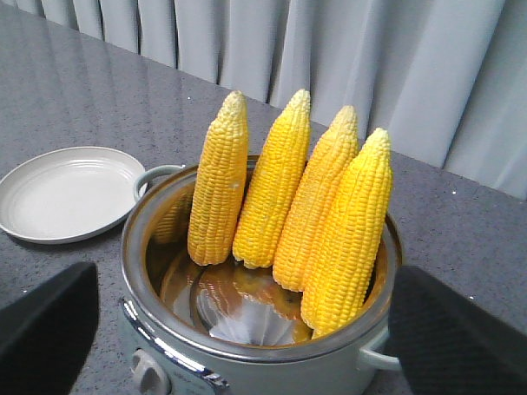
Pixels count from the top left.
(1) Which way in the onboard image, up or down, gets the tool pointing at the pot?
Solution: down
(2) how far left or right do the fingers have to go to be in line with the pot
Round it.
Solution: 4 centimetres left
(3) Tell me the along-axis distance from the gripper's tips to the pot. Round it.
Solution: 13 centimetres
